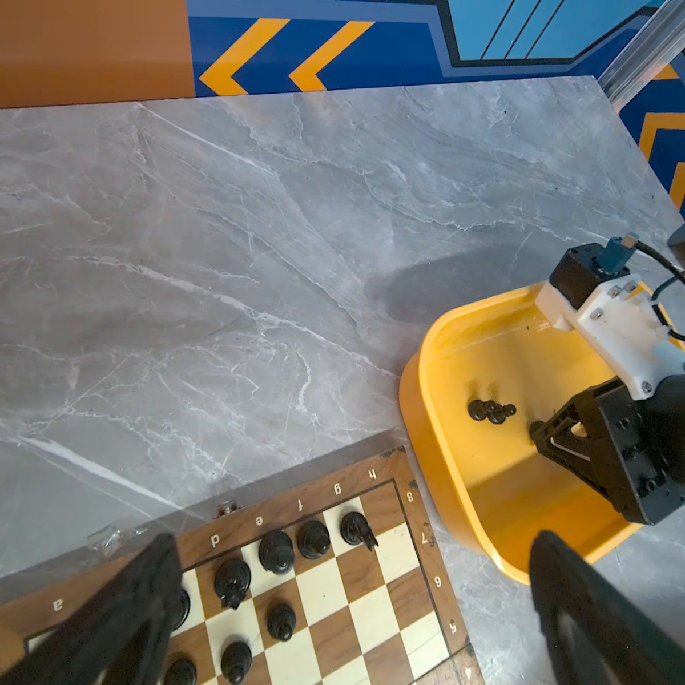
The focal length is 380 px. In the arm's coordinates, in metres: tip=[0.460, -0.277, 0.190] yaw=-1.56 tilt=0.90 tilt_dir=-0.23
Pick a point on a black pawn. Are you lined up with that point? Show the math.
Black pawn: at (277, 550)
Going straight down, the gripper lands at: (278, 528)
Gap right in the image: about -0.001 m
Gap up in the image: about -0.010 m
Image right, in the arm's axes = (cos(yaw), sin(yaw)) = (cos(-1.56), sin(-1.56)) = (0.011, -1.000)
Image up, in the arm's axes = (-sin(yaw), cos(yaw)) = (1.000, 0.011)
Move = gap right * image right + gap up * image up = -0.001 * (0.011, -1.000) + (-0.010) * (1.000, 0.011) = (-0.010, 0.001) m
Target = tip + move = (0.460, -0.277) + (-0.010, 0.001) = (0.450, -0.276) m
Length of the move = sqrt((-0.010)^2 + 0.001^2) = 0.010 m
Lined up (within 0.02 m)? 0.010 < 0.02, so yes
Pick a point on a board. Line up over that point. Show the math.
Board: at (380, 629)
Going straight down, the gripper lands at: (278, 528)
Gap right in the image: about 0.065 m
Gap up in the image: about -0.053 m
Image right, in the arm's axes = (cos(yaw), sin(yaw)) = (cos(-1.56), sin(-1.56)) = (0.011, -1.000)
Image up, in the arm's axes = (-sin(yaw), cos(yaw)) = (1.000, 0.011)
Move = gap right * image right + gap up * image up = 0.065 * (0.011, -1.000) + (-0.053) * (1.000, 0.011) = (-0.052, -0.066) m
Target = tip + move = (0.460, -0.277) + (-0.052, -0.066) = (0.408, -0.343) m
Length of the move = sqrt((-0.052)^2 + (-0.066)^2) = 0.084 m
Lined up before moving (within 0.02 m)? 0.084 >= 0.02, so no
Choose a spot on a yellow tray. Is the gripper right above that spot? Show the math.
Yellow tray: at (494, 353)
Going straight down, the gripper lands at: (278, 528)
Gap right in the image: about 0.178 m
Gap up in the image: about 0.126 m
Image right, in the arm's axes = (cos(yaw), sin(yaw)) = (cos(-1.56), sin(-1.56)) = (0.011, -1.000)
Image up, in the arm's axes = (-sin(yaw), cos(yaw)) = (1.000, 0.011)
Move = gap right * image right + gap up * image up = 0.178 * (0.011, -1.000) + 0.126 * (1.000, 0.011) = (0.128, -0.177) m
Target = tip + move = (0.460, -0.277) + (0.128, -0.177) = (0.588, -0.454) m
Length of the move = sqrt(0.128^2 + (-0.177)^2) = 0.218 m
Lined up (within 0.02 m)? 0.218 >= 0.02, so no
